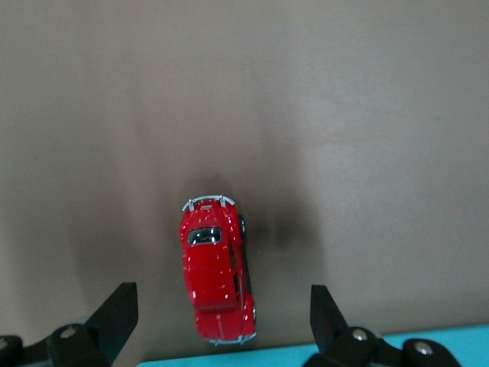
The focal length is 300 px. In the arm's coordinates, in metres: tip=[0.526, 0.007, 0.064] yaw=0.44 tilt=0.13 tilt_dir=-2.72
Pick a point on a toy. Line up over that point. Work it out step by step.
Toy: at (212, 229)
Where the gripper would land: (237, 266)
Gap right in the picture ≈ -0.016 m
Gap up in the picture ≈ 0.025 m
Picture right, in the arm's axes = (cos(yaw), sin(yaw)) = (cos(0.44), sin(0.44)) = (0.905, 0.426)
Picture up, in the arm's axes = (-sin(yaw), cos(yaw)) = (-0.426, 0.905)
Move = gap right × picture right + gap up × picture up = -0.016 × (0.905, 0.426) + 0.025 × (-0.426, 0.905) = (-0.025, 0.016) m
New position = tip + move = (0.526, 0.007) + (-0.025, 0.016) = (0.501, 0.023) m
Distance to move = √((-0.025)² + 0.016²) = 0.030 m
Already lined up (within 0.02 m)? 0.030 ≥ 0.02, so no
